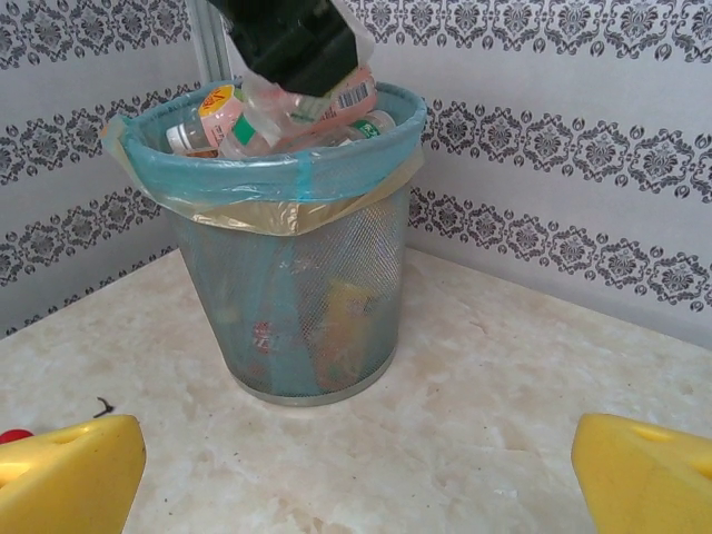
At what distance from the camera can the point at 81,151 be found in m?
0.651

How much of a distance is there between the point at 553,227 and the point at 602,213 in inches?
2.42

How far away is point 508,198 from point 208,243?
41.6 cm

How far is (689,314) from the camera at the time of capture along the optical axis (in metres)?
0.525

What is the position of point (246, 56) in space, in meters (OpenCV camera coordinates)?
(-0.069, -0.134, 0.271)

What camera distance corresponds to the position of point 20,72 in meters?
0.563

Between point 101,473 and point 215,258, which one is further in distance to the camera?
point 215,258

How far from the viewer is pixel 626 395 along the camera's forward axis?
0.464m

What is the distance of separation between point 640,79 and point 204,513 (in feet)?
1.952

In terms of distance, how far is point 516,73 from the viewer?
0.512 meters

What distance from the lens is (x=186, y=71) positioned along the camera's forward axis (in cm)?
74.4

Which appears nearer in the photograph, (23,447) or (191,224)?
(23,447)

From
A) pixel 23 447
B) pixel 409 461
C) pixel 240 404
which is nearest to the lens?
pixel 23 447

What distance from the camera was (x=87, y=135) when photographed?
65.0 cm

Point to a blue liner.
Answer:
(278,167)

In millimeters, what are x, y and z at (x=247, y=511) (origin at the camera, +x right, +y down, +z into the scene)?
(-95, 210, 380)

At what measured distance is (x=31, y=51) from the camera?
565 millimetres
